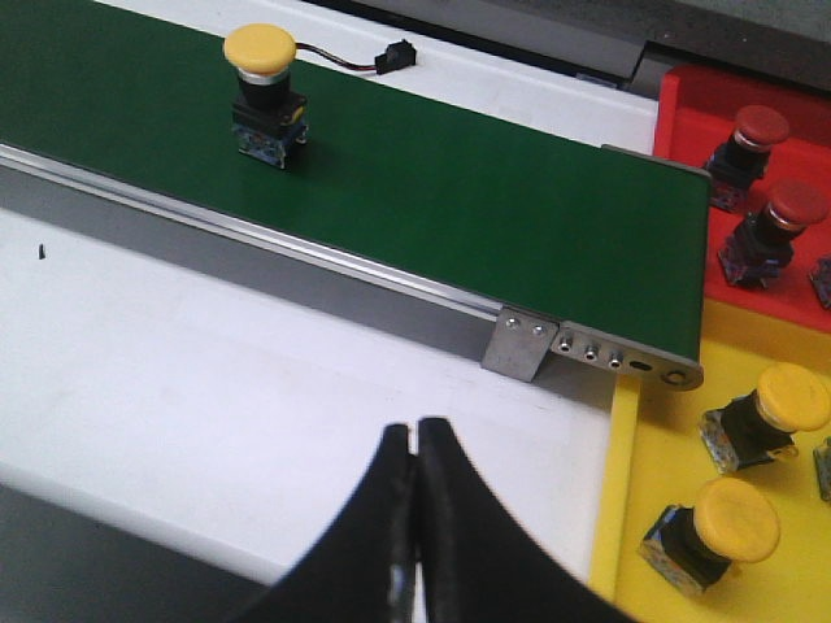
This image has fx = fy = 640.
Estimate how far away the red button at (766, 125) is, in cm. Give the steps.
Actual span ≈ 3.6 cm
Edges: (736, 125), (788, 125)
Span in the image = 788 − 736 = 52 px
Distance = focal length × actual span ÷ span in the image = 640 × 3.6 ÷ 52 = 44.3 cm
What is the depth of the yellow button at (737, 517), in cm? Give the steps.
Actual span ≈ 3.6 cm
Edges: (719, 554), (753, 487)
Span in the image = √((753 − 719)² + (554 − 487)²) = 75 px
Distance = focal length × actual span ÷ span in the image = 640 × 3.6 ÷ 75 = 30.7 cm
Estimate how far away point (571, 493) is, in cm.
36.8
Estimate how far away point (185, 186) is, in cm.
38.0
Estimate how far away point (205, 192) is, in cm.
37.8
